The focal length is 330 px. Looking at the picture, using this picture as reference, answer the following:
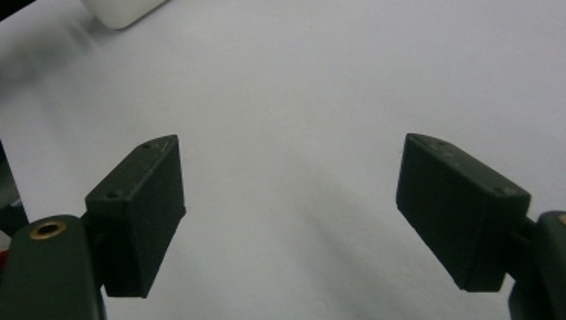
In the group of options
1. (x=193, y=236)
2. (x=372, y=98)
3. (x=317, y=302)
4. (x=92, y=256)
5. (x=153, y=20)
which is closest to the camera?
(x=92, y=256)

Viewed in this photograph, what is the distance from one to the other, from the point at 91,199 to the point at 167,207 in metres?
0.024

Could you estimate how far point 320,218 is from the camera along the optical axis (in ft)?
0.547

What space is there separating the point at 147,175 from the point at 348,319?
0.103m

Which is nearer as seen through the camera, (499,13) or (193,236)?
(193,236)

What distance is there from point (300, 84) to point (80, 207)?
16.7cm

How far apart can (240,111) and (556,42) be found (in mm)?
190

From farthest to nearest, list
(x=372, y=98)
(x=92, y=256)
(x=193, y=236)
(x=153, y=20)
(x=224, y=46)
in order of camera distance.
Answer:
(x=153, y=20), (x=224, y=46), (x=372, y=98), (x=193, y=236), (x=92, y=256)

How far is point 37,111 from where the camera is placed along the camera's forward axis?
0.292 m

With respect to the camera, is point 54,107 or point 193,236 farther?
point 54,107

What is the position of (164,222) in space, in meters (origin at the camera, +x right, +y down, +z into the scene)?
(-0.032, 0.017, 0.089)

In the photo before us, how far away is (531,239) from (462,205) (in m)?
0.014

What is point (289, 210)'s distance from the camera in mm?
173

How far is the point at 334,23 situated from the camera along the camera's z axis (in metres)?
0.260

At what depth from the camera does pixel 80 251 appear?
2.44 inches

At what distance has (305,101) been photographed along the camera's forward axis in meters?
0.217

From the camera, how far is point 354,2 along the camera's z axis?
0.887 ft

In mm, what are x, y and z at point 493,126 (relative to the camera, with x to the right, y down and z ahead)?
(108, -17, 175)

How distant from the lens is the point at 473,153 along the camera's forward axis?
6.63 inches

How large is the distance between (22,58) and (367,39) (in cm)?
37.8

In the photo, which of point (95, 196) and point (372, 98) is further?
point (372, 98)

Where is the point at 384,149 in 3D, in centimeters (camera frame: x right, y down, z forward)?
(5.5, -0.6, 18.2)

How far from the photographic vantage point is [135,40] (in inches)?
12.60
